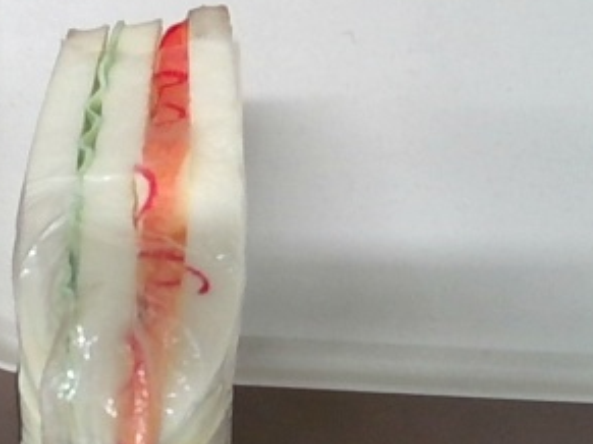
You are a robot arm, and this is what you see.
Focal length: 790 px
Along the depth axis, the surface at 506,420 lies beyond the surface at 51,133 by 18.6 centimeters.
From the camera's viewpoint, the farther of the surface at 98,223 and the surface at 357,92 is the surface at 357,92.
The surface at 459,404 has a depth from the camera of 36.0 centimeters.
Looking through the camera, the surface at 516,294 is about 35.1 centimeters away.
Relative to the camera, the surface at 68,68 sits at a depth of 19.3 centimeters.
